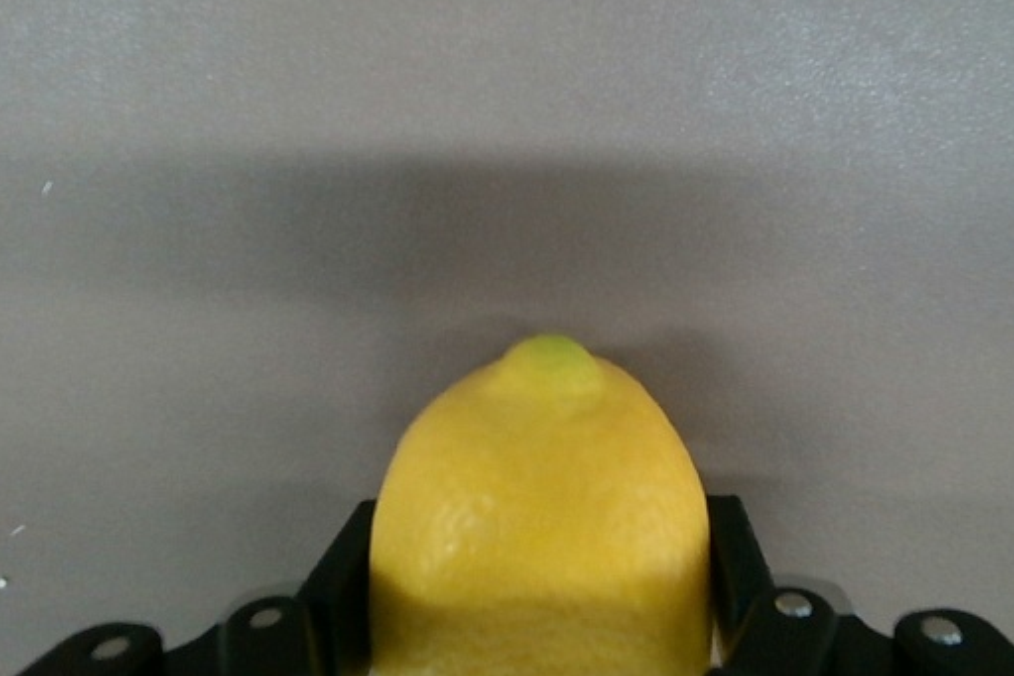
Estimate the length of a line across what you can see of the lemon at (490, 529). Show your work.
Actual span ~ 5.7 cm
Edges: (374, 529), (707, 529)
Span in pixels = 707 - 374 = 333 px
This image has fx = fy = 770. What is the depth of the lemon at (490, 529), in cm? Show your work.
Depth = focal length * actual span / span in pixels = 770 * 5.7 / 333 = 13.2 cm
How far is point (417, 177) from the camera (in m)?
0.159
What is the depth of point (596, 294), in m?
0.159
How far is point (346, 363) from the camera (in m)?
0.165
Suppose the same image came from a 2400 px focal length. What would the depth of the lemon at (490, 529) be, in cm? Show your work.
Depth = focal length * actual span / span in pixels = 2400 * 5.7 / 333 = 41.1 cm
